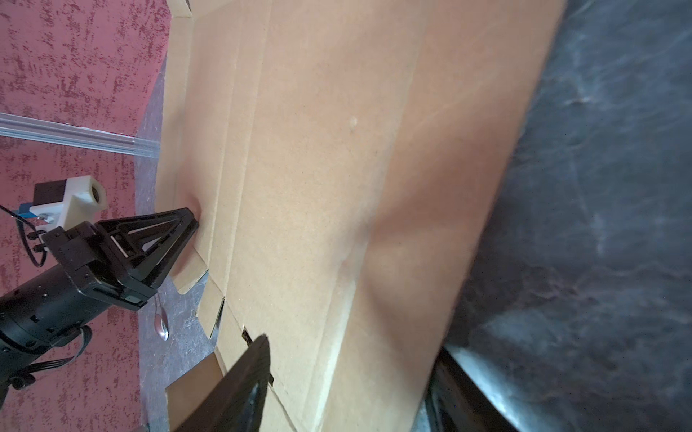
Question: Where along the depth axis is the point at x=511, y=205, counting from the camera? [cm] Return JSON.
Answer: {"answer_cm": 8.9}

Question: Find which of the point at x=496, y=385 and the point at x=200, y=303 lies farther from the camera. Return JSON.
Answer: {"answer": "point at x=200, y=303"}

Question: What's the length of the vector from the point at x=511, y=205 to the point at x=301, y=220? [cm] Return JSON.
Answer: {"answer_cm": 10.4}

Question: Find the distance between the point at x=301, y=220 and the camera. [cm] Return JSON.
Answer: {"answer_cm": 14.6}

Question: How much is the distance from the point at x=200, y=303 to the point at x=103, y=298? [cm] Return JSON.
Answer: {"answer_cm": 9.0}

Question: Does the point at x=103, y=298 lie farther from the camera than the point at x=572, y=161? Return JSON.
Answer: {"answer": true}

